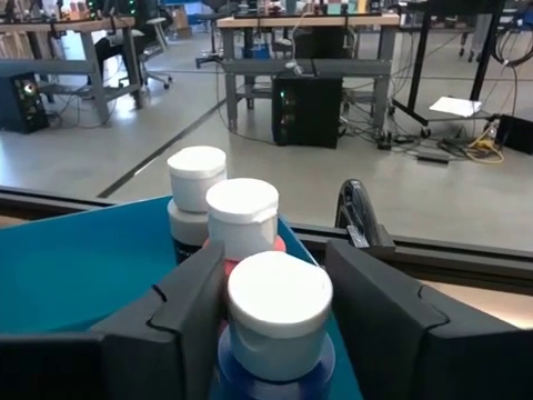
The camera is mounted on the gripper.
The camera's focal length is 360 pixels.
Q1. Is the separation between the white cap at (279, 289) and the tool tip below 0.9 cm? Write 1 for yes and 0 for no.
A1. 0

